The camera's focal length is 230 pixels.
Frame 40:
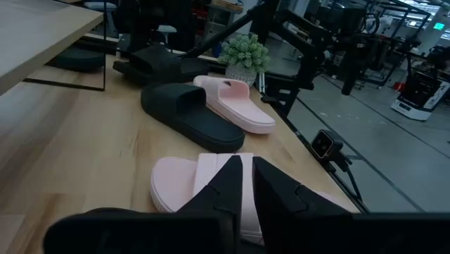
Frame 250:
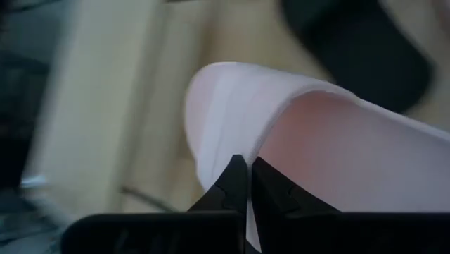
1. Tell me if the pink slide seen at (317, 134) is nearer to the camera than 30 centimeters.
Yes
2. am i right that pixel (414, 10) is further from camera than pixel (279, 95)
Yes
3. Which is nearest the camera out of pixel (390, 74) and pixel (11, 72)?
Pixel (390, 74)
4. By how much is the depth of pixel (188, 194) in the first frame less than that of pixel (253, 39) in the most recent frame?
9.5 centimeters
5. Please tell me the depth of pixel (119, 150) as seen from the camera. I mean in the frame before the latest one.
33.2 centimeters
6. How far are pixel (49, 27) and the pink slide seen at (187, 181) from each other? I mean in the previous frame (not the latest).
25.6 centimeters
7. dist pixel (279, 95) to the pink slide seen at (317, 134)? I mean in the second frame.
6.5 centimeters
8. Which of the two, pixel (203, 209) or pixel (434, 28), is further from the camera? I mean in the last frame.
Pixel (434, 28)
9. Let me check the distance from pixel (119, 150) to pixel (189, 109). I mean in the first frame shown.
14.4 centimeters
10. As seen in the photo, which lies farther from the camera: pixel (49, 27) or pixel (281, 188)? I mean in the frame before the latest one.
Pixel (49, 27)
